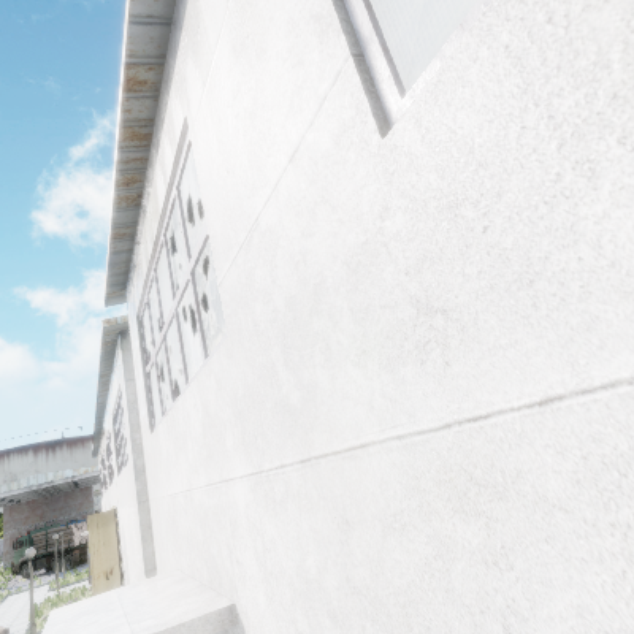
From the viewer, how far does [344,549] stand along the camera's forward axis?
8.02ft

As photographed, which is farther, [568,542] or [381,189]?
[381,189]

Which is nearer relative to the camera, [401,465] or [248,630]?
[401,465]

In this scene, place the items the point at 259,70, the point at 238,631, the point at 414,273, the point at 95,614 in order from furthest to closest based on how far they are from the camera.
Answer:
1. the point at 95,614
2. the point at 238,631
3. the point at 259,70
4. the point at 414,273

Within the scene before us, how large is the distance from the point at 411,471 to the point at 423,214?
2.95ft

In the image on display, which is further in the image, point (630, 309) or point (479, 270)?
point (479, 270)

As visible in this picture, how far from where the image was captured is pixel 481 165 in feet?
4.43

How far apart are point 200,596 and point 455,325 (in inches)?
179

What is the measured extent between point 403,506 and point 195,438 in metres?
3.70

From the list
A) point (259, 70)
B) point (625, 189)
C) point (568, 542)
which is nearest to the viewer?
point (625, 189)

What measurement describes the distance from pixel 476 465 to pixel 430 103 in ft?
3.56

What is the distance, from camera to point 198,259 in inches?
188

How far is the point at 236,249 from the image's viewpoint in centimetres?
340

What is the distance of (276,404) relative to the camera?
304 centimetres

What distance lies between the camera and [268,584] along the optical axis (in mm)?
3554

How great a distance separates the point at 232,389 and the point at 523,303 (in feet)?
9.40

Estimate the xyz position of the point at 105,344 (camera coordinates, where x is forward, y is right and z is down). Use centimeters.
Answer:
(1366, -568, 67)

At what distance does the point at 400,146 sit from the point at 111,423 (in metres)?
19.8

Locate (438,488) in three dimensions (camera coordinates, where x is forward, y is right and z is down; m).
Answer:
(1.75, 0.39, 0.54)

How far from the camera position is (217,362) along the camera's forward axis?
417 centimetres

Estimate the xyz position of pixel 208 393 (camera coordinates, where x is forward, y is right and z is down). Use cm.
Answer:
(458, -97, 65)

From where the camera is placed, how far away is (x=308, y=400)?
103 inches

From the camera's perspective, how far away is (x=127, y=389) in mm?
12585
